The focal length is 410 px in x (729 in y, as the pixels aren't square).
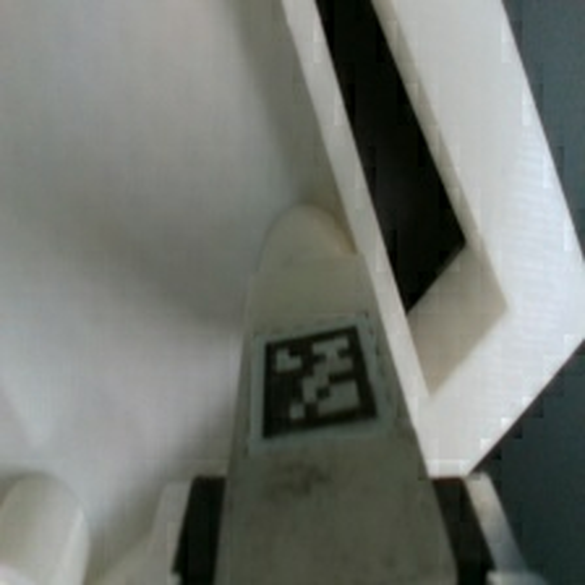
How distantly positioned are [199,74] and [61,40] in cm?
3.5

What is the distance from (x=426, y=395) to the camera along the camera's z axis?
0.12m

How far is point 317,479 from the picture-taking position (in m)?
0.07

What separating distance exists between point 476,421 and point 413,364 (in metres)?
0.02

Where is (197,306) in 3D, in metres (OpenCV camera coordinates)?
(-0.029, 0.003, 0.122)

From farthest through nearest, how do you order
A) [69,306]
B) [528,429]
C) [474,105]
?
[528,429] → [69,306] → [474,105]

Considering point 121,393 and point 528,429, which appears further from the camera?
point 528,429

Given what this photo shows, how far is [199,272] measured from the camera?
0.393 ft

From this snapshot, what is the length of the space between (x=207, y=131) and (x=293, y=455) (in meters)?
0.06

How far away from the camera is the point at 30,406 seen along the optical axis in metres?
0.13

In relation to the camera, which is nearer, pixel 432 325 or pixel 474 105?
pixel 474 105

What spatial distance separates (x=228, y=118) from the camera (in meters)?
0.11

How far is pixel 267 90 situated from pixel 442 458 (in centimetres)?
7.6

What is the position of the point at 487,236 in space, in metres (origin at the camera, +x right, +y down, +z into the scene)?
(0.050, -0.008, 0.109)

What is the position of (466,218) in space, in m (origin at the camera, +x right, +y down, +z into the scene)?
(0.045, -0.010, 0.109)

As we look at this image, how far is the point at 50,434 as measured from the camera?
13.1cm

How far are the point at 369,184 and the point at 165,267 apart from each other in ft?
0.21

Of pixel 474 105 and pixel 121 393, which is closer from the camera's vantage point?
pixel 474 105

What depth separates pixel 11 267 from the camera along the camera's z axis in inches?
4.64

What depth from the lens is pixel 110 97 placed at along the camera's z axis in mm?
108

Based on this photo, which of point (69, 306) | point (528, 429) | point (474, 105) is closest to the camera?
point (474, 105)

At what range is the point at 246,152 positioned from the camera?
0.11 meters
